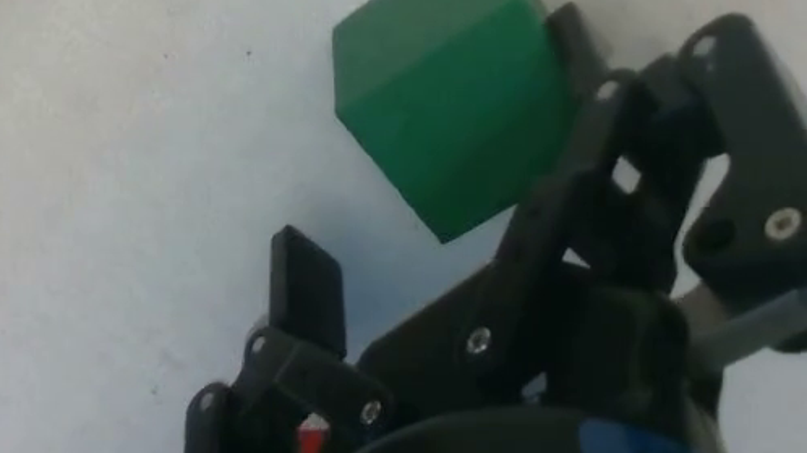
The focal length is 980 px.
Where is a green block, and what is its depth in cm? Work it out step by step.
Location: (451, 81)
Edge pixels: (370, 152), (545, 27)
Size in the image = sqrt((545 - 370)**2 + (152 - 27)**2) = 215 px
Real size ~ 4.8 cm
Distance = focal length * real size / size in the image = 980 * 4.8 / 215 = 21.9 cm
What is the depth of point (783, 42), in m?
0.272
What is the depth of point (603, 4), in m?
0.266
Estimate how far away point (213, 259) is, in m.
0.319
